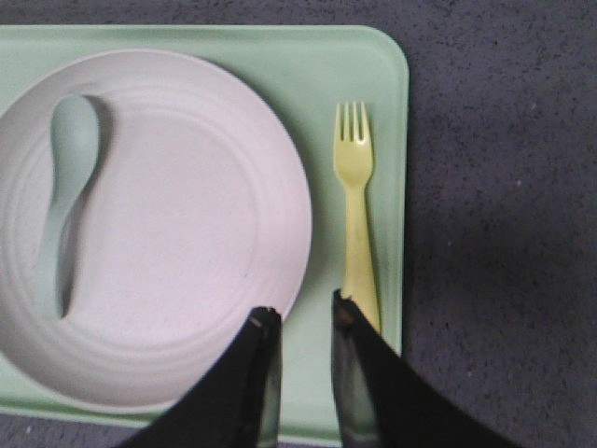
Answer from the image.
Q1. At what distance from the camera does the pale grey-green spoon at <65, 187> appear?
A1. 12.0 inches

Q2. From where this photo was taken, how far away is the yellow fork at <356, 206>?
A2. 11.4 inches

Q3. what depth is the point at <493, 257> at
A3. 11.1 inches

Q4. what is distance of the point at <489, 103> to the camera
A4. 11.6 inches

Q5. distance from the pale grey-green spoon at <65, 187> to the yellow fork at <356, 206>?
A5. 7.5 inches

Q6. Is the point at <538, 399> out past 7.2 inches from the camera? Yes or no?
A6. yes

